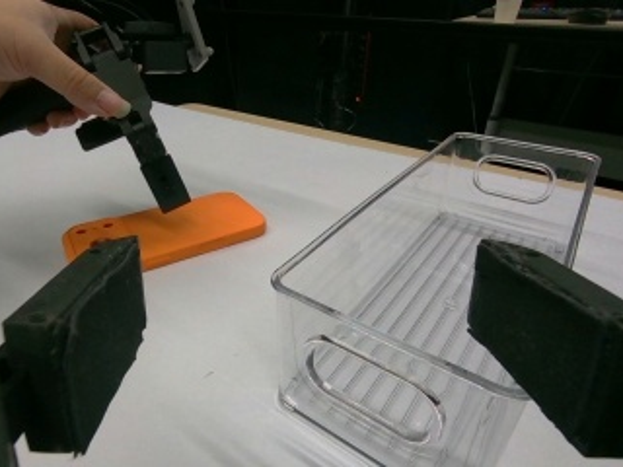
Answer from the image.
The range from the camera to the case at (180, 232) is 32.0 cm.
The range from the camera to pixel (513, 236) is 35.8 cm.
The range from the camera to pixel (405, 283) is 29.7 cm.
The range from the camera to pixel (109, 39) is 25.7 cm.
The range from the camera to pixel (51, 310) is 6.1 cm.
